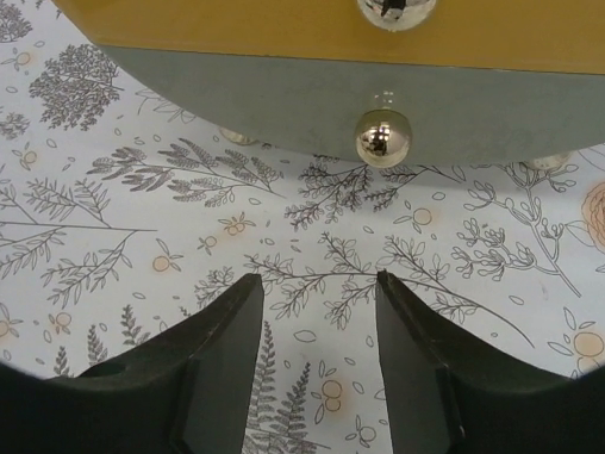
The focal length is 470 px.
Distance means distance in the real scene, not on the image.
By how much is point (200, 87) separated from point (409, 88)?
0.079 meters

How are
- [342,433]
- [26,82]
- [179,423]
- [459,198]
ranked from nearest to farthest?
[179,423]
[342,433]
[459,198]
[26,82]

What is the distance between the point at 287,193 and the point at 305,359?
0.084 metres

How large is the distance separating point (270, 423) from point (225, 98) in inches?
5.60

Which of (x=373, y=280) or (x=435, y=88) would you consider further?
(x=373, y=280)

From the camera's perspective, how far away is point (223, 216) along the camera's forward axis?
24.6 cm

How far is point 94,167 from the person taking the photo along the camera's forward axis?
26.6cm

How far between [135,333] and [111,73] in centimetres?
15.7

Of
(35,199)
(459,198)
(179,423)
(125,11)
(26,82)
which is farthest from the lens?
(26,82)

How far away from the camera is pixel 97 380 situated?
67 millimetres

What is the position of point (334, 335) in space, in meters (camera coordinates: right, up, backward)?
(0.015, -0.051, -0.220)

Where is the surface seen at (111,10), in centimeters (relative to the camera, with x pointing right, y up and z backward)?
(-6.0, 6.9, -14.9)

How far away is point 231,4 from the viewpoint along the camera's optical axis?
13.6cm

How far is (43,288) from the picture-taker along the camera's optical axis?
247 millimetres

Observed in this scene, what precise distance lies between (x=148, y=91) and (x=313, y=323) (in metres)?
0.167

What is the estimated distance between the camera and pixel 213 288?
0.234 meters

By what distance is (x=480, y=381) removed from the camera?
0.216 ft

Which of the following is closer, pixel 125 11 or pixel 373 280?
pixel 125 11

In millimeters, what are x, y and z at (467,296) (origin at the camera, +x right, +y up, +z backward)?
(78, -32, -217)

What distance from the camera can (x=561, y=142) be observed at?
17.3cm

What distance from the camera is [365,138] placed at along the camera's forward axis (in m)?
0.176

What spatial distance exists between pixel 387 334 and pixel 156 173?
18.1cm

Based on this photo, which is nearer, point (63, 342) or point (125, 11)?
point (125, 11)
